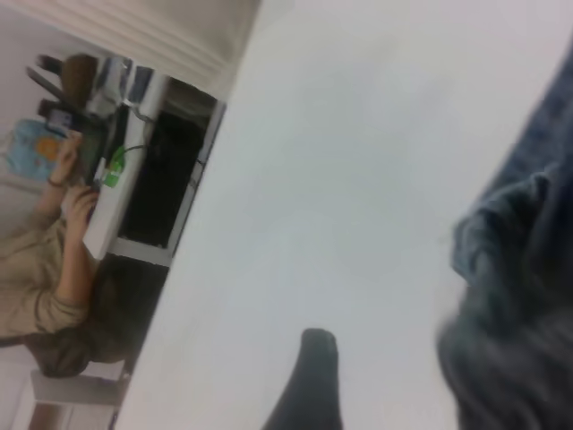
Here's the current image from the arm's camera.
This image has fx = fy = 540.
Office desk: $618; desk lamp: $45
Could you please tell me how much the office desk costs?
$618
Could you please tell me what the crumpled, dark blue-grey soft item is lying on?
The crumpled soft item is lying on a white surface.
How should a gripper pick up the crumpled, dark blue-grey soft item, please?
Gently pinch a raised fold and lift slowly so that it doesn't slip or snag.
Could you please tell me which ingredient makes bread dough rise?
Yeast
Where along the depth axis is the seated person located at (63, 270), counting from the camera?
Close to 1.64 m.
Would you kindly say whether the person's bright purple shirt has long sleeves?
The shirt is tan, not purple.
